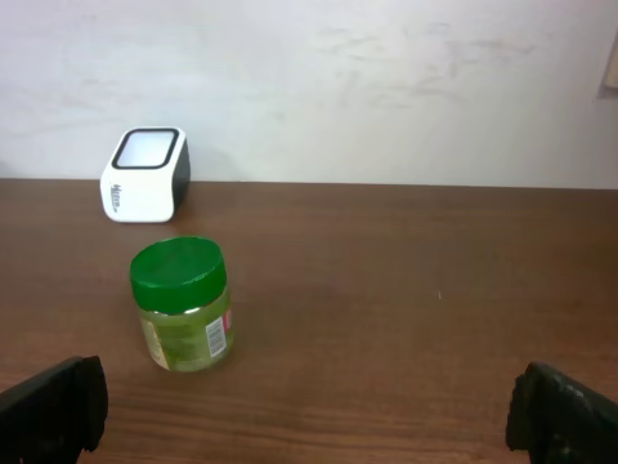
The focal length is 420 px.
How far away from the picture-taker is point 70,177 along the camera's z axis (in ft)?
2.159

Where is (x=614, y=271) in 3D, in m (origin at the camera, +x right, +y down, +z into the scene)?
(0.312, 0.040, 0.429)

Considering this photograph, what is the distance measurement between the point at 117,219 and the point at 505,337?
0.450 metres

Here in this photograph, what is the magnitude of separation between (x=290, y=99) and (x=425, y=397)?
42.1 centimetres

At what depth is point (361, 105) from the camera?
1.868 feet

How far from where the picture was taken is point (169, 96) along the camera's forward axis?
0.582 metres

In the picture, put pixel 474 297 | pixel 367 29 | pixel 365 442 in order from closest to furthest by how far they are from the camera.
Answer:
pixel 365 442
pixel 474 297
pixel 367 29

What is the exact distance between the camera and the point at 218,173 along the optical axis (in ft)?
2.084

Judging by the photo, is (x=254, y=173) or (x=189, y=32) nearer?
(x=189, y=32)

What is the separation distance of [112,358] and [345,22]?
457 mm

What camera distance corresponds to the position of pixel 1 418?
66 millimetres

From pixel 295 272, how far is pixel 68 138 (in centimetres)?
44.3

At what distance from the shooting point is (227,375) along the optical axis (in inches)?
12.30

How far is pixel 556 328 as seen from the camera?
1.171ft

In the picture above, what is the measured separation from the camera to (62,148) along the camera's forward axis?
0.635 m

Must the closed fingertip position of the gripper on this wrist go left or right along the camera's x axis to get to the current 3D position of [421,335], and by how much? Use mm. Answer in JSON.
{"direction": "right", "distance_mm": 95}

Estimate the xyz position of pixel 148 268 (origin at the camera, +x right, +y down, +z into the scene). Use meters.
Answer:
(-0.112, 0.025, 0.288)

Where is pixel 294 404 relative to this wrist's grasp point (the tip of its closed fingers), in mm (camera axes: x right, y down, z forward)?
(-9, 85, 196)

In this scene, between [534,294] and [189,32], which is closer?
[534,294]

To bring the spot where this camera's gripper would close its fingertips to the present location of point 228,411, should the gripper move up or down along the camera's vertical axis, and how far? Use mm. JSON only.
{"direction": "down", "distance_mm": 89}

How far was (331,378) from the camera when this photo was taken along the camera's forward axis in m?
0.311

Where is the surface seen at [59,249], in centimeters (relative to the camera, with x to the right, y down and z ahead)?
(-28.7, 2.0, 47.2)

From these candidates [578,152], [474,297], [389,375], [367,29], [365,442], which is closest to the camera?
[365,442]

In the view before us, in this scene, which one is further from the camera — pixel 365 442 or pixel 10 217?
pixel 10 217

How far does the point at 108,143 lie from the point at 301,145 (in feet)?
0.964

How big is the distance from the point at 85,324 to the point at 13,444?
1.087 ft

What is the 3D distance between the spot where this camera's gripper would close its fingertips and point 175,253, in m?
0.230
